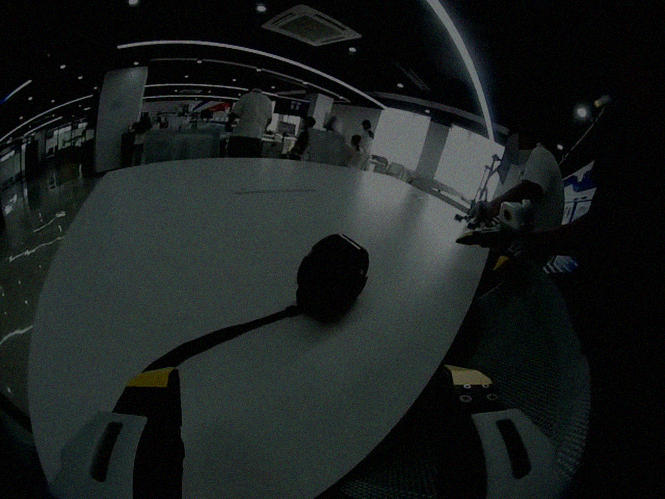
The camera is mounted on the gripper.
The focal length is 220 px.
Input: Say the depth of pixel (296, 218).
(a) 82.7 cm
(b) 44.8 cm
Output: b
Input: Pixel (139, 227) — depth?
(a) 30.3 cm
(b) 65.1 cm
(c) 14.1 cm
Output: a
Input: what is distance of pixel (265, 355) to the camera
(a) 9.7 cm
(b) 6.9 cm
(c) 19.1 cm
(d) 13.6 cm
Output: c
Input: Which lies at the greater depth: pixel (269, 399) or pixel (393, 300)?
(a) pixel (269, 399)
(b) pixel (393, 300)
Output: b
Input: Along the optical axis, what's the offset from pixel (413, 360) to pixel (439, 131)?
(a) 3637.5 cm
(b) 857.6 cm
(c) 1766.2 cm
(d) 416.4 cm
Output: d
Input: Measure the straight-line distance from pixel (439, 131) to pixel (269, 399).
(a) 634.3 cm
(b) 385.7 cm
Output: a
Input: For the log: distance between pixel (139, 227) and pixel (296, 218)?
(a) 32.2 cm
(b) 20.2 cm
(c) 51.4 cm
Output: a
